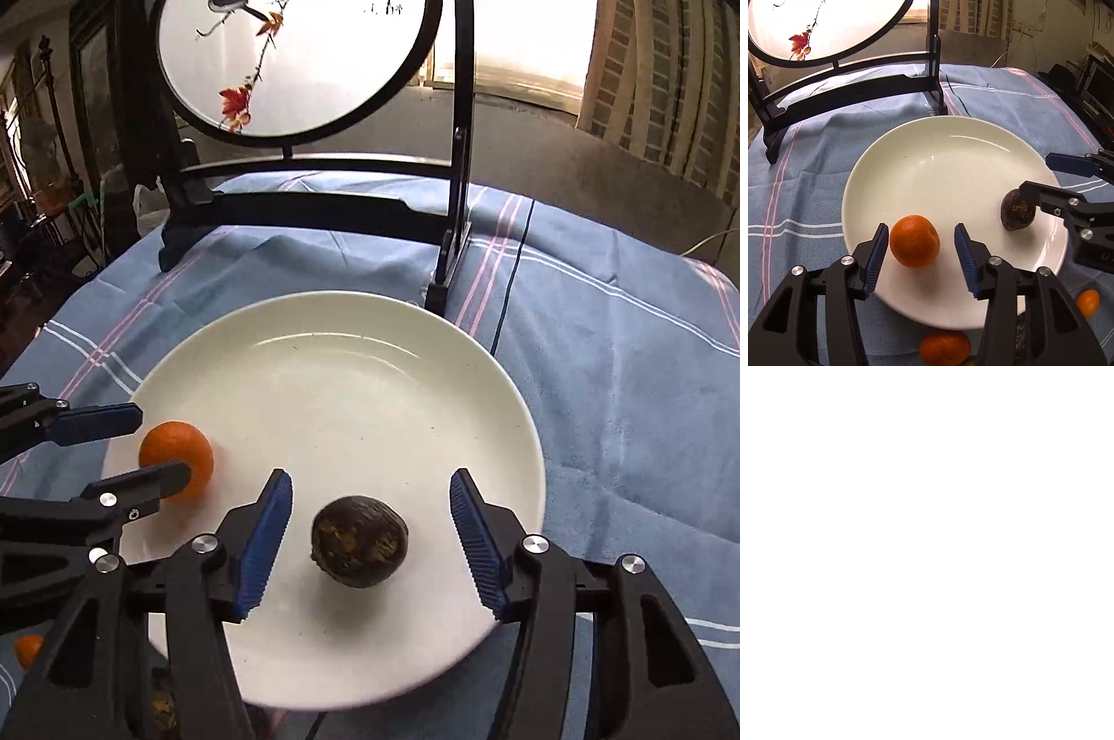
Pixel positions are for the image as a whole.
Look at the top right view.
the round painted screen at x=855, y=84 distance from viewpoint (cm): 25
the orange at x=915, y=244 depth (from camera) (cm): 12
the white plate at x=951, y=157 ↔ the dark brown wrinkled fruit at x=1017, y=214 distance (cm): 11
the spot at pixel x=983, y=181 camera range (cm): 21
distant one of the dark brown wrinkled fruit at x=1017, y=214, the white plate at x=951, y=157: white plate
the spot at pixel x=779, y=158 range from camera (cm): 23
the spot at pixel x=1058, y=132 range from camera (cm): 30
